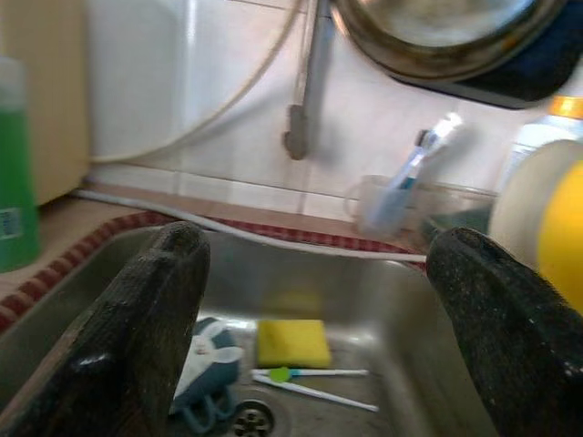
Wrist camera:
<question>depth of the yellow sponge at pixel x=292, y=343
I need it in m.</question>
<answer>0.482 metres</answer>
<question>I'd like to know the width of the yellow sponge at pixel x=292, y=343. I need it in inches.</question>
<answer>2.5 inches</answer>
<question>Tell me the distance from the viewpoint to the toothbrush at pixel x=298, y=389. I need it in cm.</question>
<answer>44.0 centimetres</answer>
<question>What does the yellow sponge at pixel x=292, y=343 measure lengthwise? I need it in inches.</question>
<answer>3.6 inches</answer>
